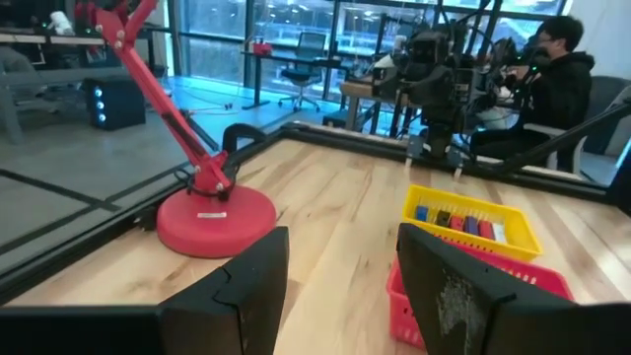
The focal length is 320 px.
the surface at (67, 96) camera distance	3.426 m
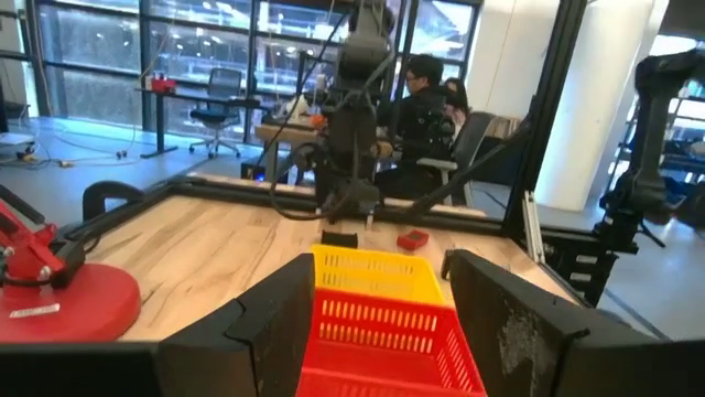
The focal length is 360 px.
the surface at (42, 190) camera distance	2.817 m
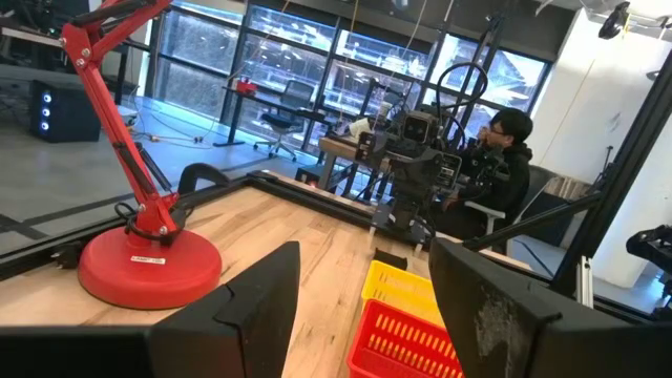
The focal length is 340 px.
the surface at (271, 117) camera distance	4.500 m
